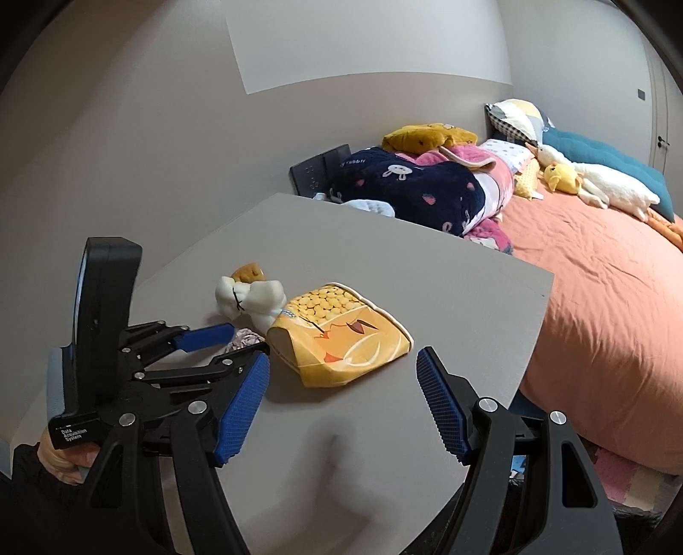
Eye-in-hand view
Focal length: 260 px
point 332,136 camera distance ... 53.4 cm
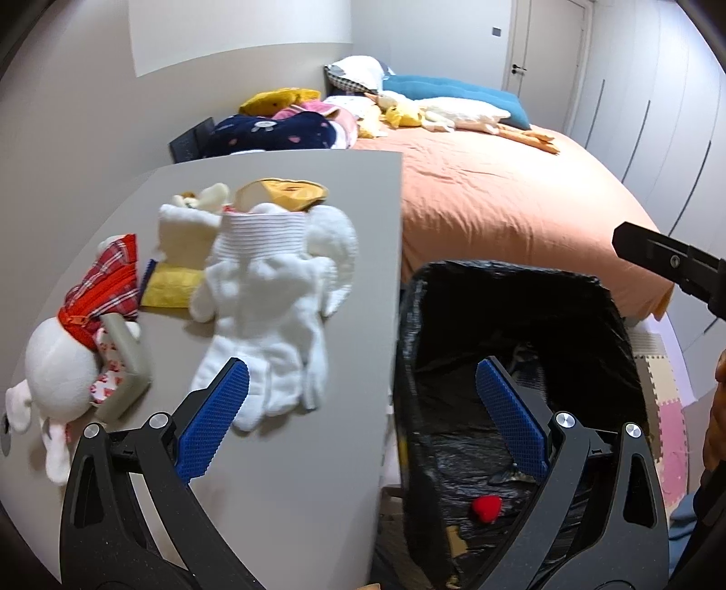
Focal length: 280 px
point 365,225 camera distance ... 27.6 cm
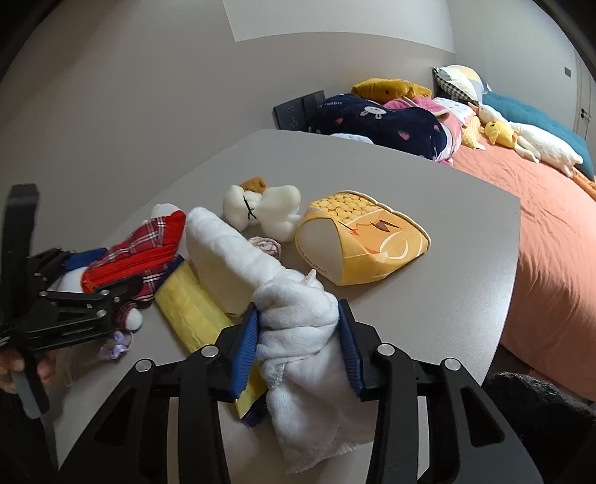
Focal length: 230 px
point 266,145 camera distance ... 37.9 cm
